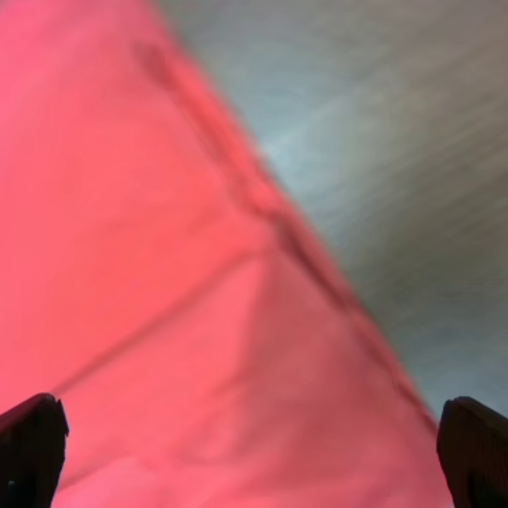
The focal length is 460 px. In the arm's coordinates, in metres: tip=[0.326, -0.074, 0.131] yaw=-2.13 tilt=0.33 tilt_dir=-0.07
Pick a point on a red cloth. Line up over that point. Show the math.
Red cloth: pixel (62, 249)
Where the gripper would land: (296, 283)
Offset right in the picture: about -0.131 m
Offset up in the picture: about 0.013 m
Picture right, in the arm's axes = (cos(yaw), sin(yaw)) = (cos(-2.13), sin(-2.13)) = (-0.531, -0.848)
Picture up, in the arm's axes = (-sin(yaw), cos(yaw)) = (0.848, -0.531)
Move = offset right * picture right + offset up * picture up = -0.131 * (-0.531, -0.848) + 0.013 * (0.848, -0.531) = (0.081, 0.104) m
Target = tip + move = (0.326, -0.074) + (0.081, 0.104) = (0.407, 0.030) m
Distance to move = sqrt(0.081^2 + 0.104^2) = 0.132 m
Lined up already (within 0.02 m)? 0.132 >= 0.02, so no
